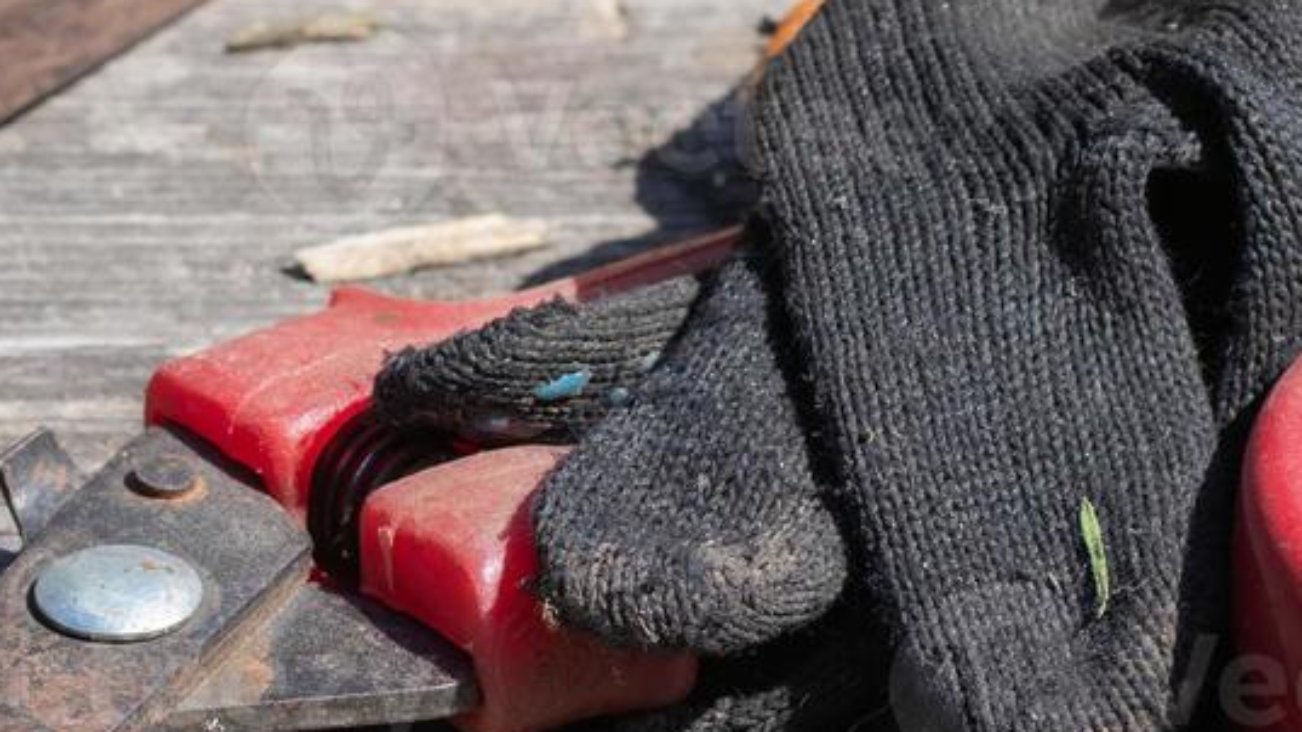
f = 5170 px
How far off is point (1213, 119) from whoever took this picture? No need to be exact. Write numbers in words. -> Forty-six centimetres.
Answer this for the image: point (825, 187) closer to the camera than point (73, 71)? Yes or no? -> Yes.
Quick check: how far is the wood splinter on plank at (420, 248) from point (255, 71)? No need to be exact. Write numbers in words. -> Four centimetres.
